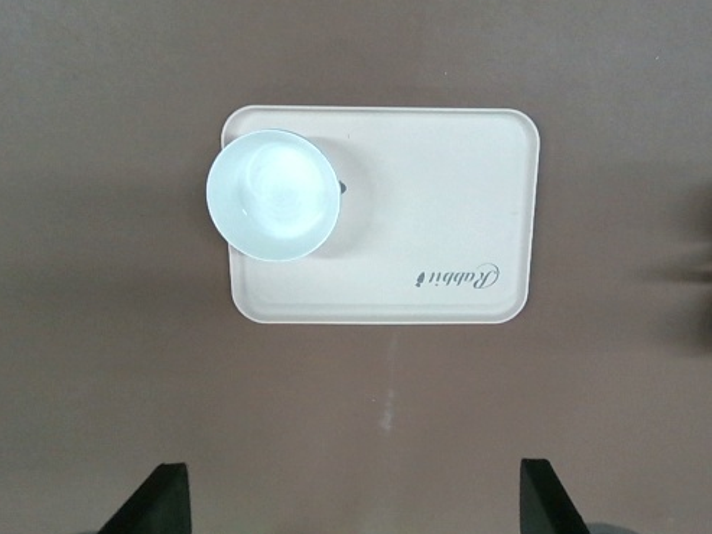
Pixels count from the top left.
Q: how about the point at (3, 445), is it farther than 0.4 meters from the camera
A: yes
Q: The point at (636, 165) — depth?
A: 0.542 meters, roughly.
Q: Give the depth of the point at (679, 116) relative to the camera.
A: It's roughly 0.527 meters from the lens.
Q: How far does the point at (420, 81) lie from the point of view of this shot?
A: About 0.528 meters.
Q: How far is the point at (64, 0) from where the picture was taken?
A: Somewhere near 0.521 meters.
